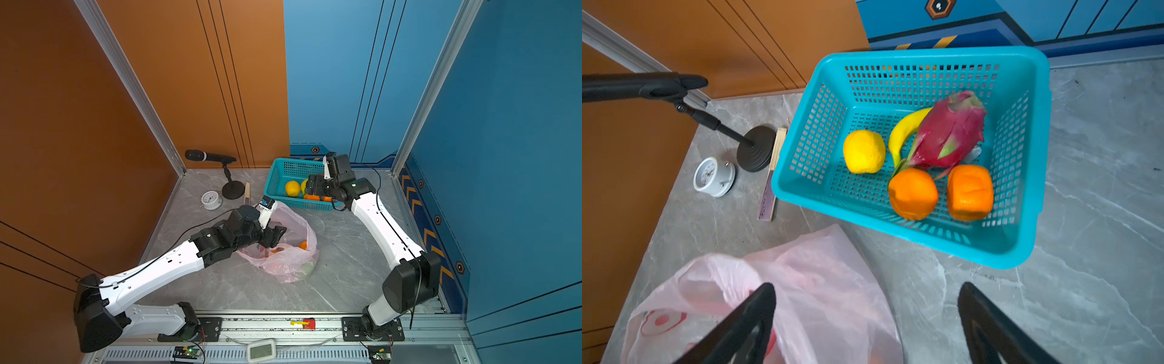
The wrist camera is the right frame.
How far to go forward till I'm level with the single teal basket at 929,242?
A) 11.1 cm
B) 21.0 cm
A
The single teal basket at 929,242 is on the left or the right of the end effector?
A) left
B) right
B
